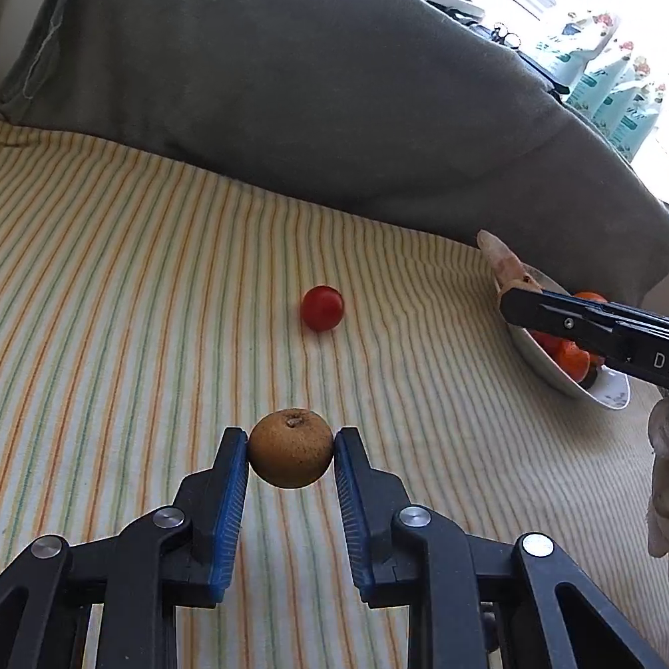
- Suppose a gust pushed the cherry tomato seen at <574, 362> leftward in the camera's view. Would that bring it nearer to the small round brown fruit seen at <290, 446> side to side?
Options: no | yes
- yes
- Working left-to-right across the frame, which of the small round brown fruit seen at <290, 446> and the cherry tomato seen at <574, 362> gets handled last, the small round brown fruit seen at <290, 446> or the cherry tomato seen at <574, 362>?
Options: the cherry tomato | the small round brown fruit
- the cherry tomato
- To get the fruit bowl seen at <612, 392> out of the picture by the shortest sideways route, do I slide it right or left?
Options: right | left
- right
